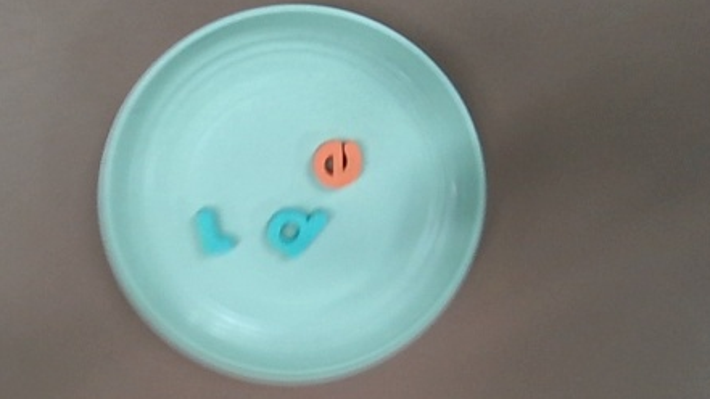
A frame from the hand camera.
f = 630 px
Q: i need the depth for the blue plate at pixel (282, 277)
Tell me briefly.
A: From the lens, the blue plate at pixel (282, 277) is about 36.2 cm away.
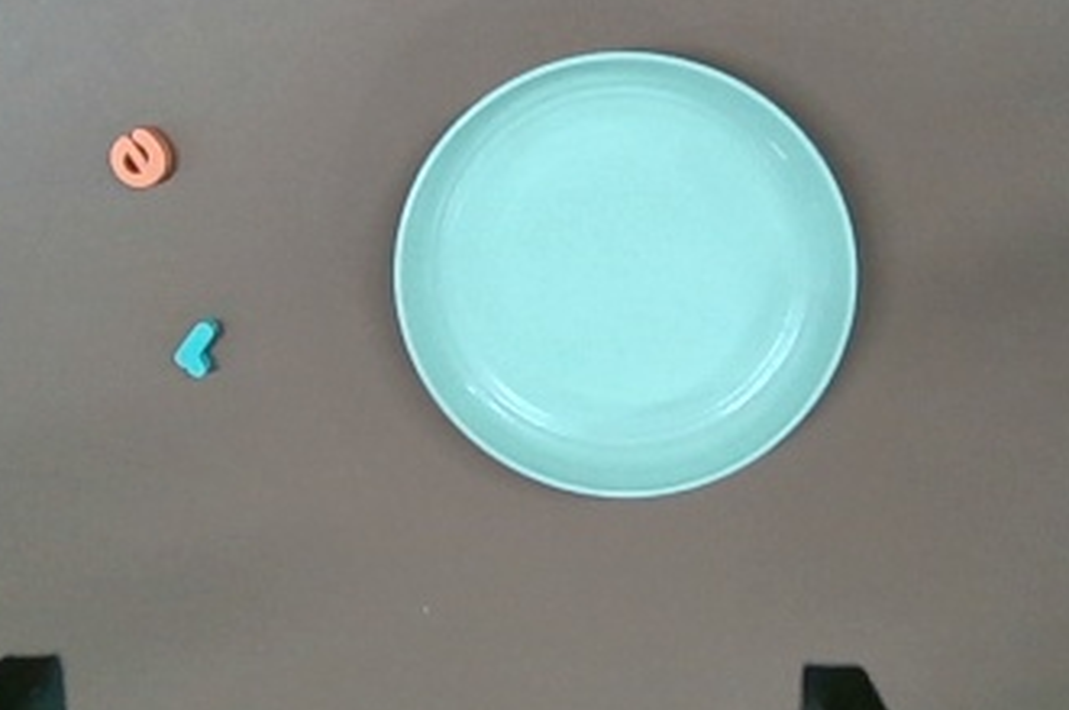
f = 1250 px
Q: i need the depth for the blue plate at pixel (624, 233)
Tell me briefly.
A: From the lens, the blue plate at pixel (624, 233) is about 55.7 cm away.
